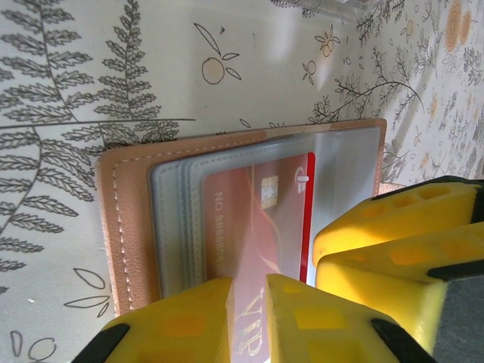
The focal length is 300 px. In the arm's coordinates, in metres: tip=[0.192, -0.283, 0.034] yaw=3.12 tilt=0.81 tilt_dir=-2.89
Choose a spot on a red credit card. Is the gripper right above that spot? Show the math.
Red credit card: pixel (254, 203)
Spot straight below the gripper: (232, 279)
Offset right in the picture ~ 0.011 m
Offset up in the picture ~ 0.024 m
Picture right, in the arm's axes = (cos(yaw), sin(yaw)) = (cos(3.12), sin(3.12)) = (-1.000, 0.022)
Picture up, in the arm's axes = (-sin(yaw), cos(yaw)) = (-0.022, -1.000)
Move = offset right * picture right + offset up * picture up = 0.011 * (-1.000, 0.022) + 0.024 * (-0.022, -1.000) = (-0.012, -0.024) m
New position = tip + move = (0.192, -0.283) + (-0.012, -0.024) = (0.180, -0.307) m
Distance to move = sqrt((-0.012)**2 + (-0.024)**2) = 0.027 m
Lined up (within 0.02 m)? 0.027 >= 0.02, so no
